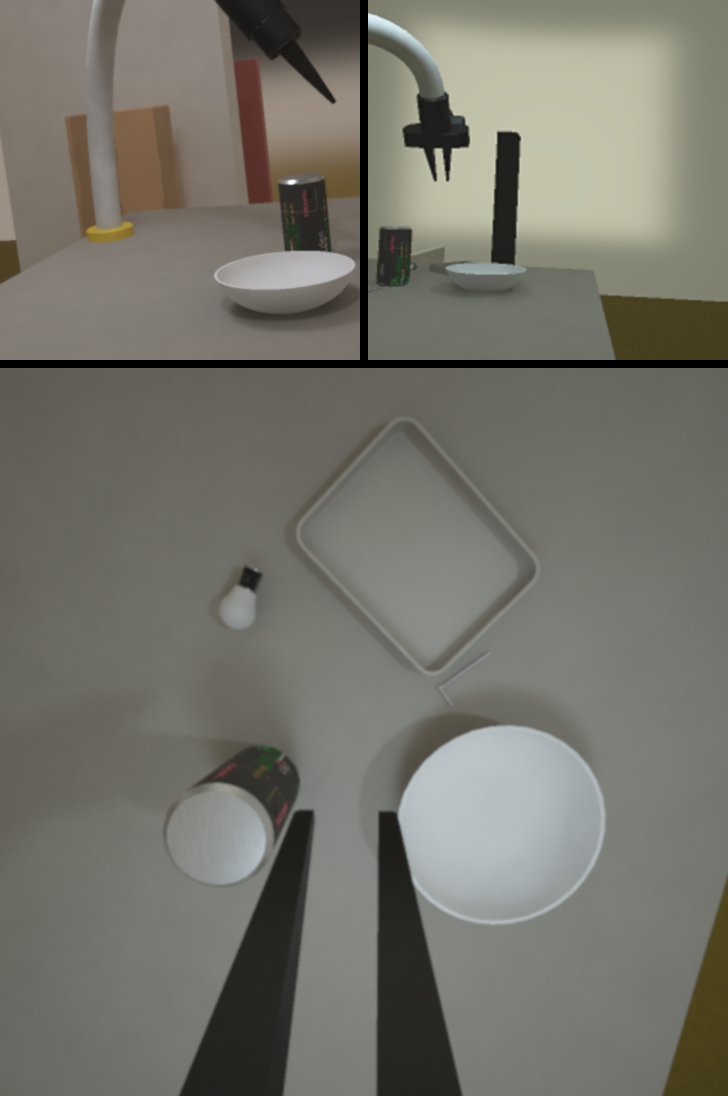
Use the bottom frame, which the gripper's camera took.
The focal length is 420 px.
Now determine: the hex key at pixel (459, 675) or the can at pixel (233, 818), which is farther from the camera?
The hex key

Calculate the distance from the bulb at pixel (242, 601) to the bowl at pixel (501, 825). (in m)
Approximately 0.287 meters

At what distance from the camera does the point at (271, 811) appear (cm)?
Approximately 25.8 centimeters

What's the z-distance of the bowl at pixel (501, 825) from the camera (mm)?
Approximately 373 millimeters

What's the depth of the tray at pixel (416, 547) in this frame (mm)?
Approximately 335 millimeters

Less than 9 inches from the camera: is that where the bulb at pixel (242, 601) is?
No

